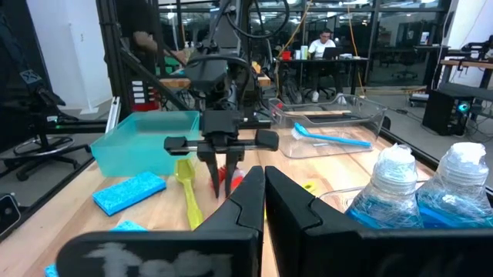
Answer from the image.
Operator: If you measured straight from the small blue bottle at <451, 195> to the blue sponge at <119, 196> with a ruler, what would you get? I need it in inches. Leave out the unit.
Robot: 16.9
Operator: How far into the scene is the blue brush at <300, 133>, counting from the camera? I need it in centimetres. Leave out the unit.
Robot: 56.4
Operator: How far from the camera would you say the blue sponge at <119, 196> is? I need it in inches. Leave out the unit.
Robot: 16.1
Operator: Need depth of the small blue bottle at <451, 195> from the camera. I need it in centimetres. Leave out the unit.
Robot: 19.6
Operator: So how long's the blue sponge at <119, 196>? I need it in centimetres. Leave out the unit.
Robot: 10.5
